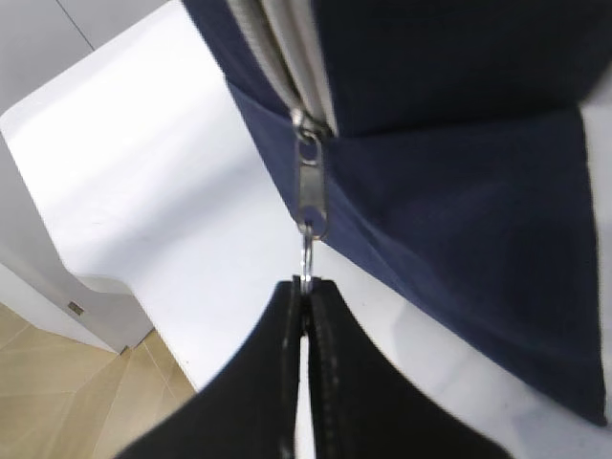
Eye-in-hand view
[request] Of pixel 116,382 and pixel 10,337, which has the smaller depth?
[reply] pixel 116,382
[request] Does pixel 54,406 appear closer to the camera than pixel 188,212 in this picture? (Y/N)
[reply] N
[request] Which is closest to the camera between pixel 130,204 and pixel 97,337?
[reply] pixel 130,204
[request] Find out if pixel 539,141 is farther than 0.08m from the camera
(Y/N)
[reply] Y
